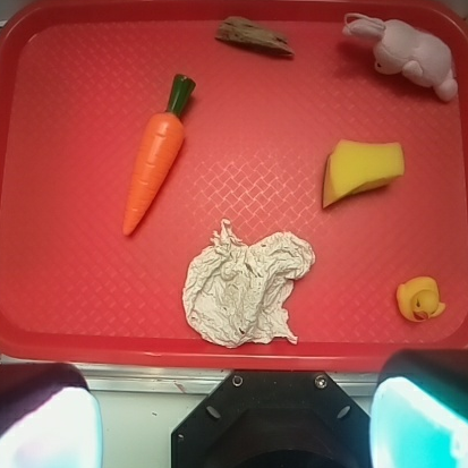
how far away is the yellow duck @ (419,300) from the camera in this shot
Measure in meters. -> 0.268m
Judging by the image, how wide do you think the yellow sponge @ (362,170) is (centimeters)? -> 3.9cm
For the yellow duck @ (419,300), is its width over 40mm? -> no
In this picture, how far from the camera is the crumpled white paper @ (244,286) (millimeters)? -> 276mm
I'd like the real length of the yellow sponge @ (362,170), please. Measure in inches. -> 2.5in
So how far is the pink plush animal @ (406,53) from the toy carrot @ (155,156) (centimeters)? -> 21.1cm
